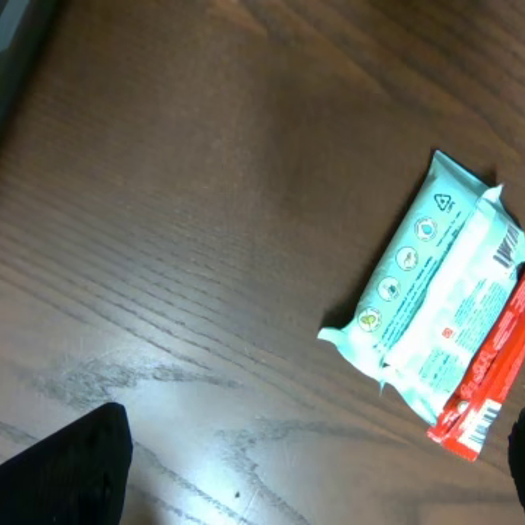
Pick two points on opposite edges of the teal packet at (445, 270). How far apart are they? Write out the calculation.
Physical size ≈ 12.8 cm
Edge pixels: (375, 380), (500, 186)
Size in the image = √((500 - 375)² + (380 - 186)²) = 231 px
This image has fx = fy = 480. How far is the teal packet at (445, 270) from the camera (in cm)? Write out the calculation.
Depth = focal length · physical size / size in the image = 480 · 12.8 / 231 = 26.6 cm
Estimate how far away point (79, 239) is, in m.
0.25
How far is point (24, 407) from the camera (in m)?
0.26
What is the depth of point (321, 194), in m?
0.27
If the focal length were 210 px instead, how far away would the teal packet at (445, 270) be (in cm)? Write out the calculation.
Depth = focal length · physical size / size in the image = 210 · 12.8 / 231 = 11.6 cm
